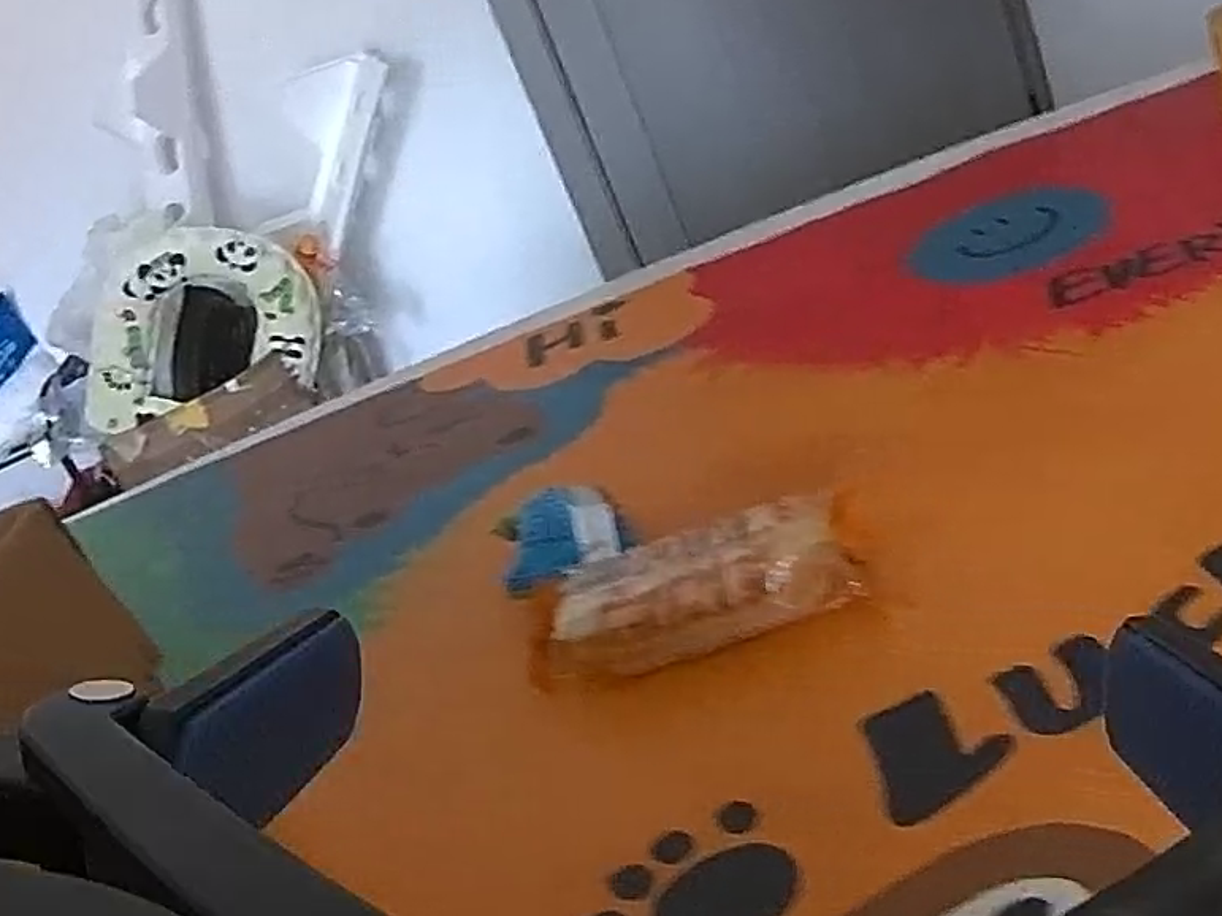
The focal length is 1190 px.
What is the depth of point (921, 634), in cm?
31.9
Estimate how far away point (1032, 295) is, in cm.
46.7
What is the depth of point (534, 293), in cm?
210.5
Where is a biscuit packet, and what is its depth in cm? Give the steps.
Location: (701, 590)
Endpoints: (548, 641), (841, 543)
Size in pixels = sqrt((841 - 548)^2 + (641 - 543)^2) = 309 px
True size ≈ 8.9 cm
Depth = focal length * true size / size in pixels = 1190 * 8.9 / 309 = 34.3 cm
